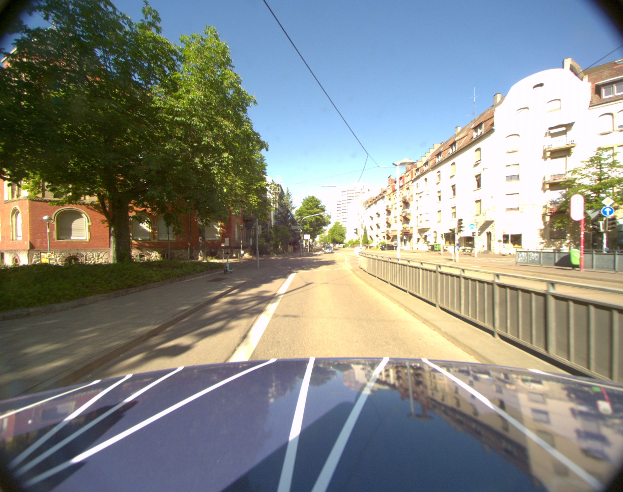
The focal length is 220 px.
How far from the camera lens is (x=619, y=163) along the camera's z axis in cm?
1877

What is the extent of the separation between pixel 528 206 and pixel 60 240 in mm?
45765

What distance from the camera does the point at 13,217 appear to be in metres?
17.5

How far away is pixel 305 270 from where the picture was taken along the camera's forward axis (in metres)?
14.8

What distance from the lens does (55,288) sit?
5.57m

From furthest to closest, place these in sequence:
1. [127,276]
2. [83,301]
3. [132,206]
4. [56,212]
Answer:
1. [56,212]
2. [132,206]
3. [127,276]
4. [83,301]

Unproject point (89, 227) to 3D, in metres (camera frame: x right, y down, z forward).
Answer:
(-19.13, -1.79, 18.75)

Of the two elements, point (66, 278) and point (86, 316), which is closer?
point (86, 316)

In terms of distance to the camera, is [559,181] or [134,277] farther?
[559,181]

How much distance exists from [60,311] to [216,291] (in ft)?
12.4

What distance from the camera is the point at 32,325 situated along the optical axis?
4374 mm

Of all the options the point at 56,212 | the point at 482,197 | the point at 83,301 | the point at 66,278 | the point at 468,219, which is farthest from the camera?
the point at 468,219

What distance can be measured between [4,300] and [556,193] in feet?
127

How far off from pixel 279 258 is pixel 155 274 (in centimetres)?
1705

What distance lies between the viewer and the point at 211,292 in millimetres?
7823

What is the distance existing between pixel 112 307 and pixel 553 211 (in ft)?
120

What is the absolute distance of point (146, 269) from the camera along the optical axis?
9.43m

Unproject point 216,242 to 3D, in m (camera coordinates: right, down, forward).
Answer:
(-11.06, -0.70, 25.21)

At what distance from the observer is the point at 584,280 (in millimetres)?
8303

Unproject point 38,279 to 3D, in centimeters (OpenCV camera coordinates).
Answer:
(-757, 87, 603)

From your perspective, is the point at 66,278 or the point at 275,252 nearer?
the point at 66,278

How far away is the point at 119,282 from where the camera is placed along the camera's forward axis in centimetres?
663

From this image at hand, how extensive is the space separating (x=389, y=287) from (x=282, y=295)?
3.60 meters
